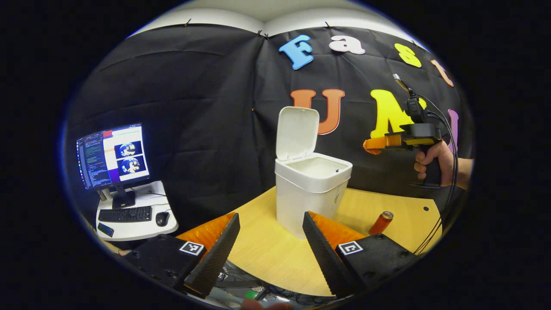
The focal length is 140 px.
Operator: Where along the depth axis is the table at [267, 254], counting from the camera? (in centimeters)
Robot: Its depth is about 31.8 cm.
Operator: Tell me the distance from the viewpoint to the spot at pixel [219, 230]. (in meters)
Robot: Around 0.100 m.
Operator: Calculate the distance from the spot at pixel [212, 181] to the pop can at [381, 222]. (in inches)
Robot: About 37.5 in.
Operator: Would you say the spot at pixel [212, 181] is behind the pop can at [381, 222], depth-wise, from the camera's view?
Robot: Yes.
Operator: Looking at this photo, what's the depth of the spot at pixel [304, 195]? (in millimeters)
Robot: 323 mm from the camera.
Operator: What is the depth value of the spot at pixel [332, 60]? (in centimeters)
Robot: Its depth is about 55.3 cm.
